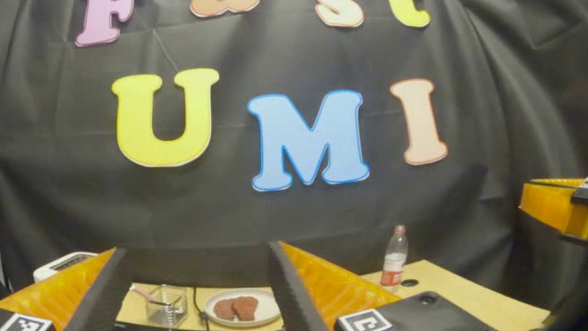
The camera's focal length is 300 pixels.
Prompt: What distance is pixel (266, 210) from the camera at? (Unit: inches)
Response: 35.5

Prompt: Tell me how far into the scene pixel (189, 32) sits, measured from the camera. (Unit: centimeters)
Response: 87.1

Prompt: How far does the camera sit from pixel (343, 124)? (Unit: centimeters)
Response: 95.5

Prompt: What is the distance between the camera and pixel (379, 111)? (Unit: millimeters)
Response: 981

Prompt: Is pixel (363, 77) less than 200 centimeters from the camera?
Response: yes

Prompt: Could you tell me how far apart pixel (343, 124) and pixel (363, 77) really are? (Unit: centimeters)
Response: 20.7

